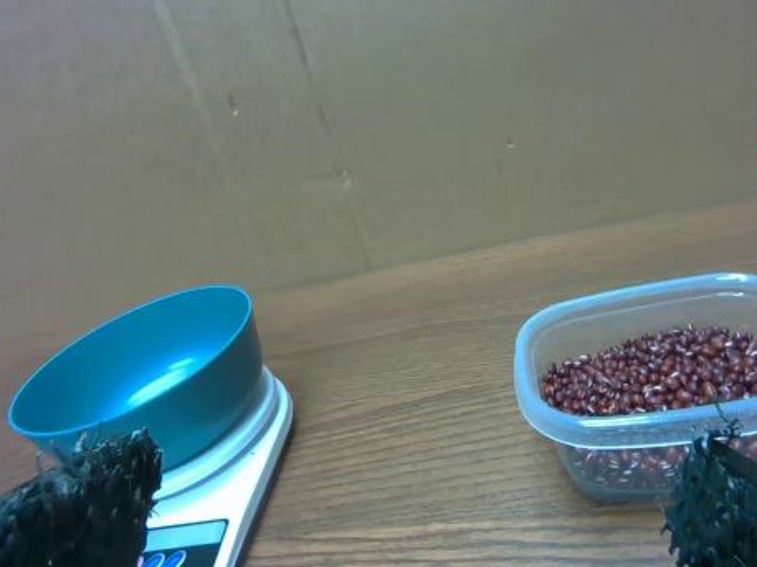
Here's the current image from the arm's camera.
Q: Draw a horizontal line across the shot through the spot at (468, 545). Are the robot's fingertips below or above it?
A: above
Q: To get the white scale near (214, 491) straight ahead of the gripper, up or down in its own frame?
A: down
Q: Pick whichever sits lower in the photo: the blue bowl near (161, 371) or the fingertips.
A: the fingertips
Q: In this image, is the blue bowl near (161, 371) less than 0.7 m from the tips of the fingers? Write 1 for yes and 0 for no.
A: 1
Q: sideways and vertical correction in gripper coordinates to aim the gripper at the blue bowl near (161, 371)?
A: left: 0.222 m and down: 0.194 m
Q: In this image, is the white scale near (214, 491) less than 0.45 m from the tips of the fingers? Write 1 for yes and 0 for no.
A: 1
